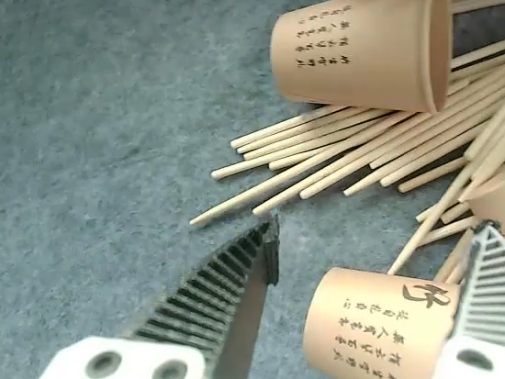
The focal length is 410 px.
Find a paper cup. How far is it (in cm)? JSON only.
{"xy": [372, 49], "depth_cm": 20.1}
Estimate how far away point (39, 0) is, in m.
0.35
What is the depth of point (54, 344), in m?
0.29
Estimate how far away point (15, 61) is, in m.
0.34
